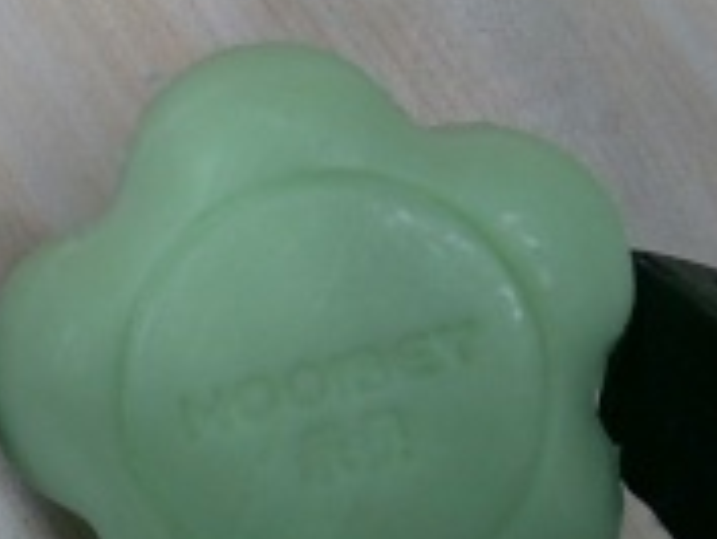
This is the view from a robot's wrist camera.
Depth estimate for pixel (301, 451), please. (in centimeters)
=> 8.0
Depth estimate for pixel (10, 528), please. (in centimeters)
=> 10.9
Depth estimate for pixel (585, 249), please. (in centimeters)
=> 8.8
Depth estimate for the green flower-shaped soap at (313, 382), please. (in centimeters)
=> 8.0
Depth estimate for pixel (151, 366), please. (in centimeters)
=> 7.7
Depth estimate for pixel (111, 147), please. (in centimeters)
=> 10.9
